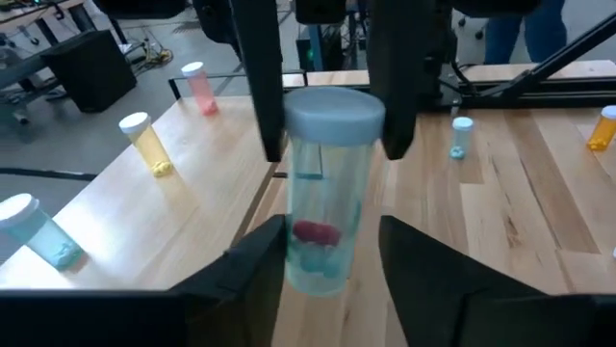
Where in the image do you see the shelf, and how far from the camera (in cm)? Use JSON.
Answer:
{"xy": [193, 164], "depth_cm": 33.0}

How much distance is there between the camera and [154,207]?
11.34 inches

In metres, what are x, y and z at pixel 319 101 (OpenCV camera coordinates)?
(0.003, -0.023, 0.097)

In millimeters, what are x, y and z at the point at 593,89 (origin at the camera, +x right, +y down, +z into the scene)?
(495, -152, 539)

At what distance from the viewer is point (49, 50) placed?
8.563ft

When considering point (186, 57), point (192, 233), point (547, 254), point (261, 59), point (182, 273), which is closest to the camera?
point (261, 59)

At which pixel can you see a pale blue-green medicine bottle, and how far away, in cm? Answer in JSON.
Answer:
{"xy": [326, 194], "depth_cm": 9.6}

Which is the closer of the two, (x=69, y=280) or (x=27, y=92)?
(x=69, y=280)

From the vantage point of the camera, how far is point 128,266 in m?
0.241

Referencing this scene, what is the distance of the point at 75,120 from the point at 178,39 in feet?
6.539

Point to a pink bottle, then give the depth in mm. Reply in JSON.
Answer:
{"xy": [197, 88], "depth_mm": 387}

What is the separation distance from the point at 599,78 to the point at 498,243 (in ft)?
1.388

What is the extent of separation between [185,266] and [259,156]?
0.132m

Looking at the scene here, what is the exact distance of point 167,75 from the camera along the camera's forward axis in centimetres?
320.8

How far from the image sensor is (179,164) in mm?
335

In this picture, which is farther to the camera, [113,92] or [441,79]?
[113,92]

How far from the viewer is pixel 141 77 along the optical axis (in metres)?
3.284

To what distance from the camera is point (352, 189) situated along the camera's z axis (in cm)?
9.7

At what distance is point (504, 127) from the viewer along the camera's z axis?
1.711 ft

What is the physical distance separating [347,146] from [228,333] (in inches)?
2.31
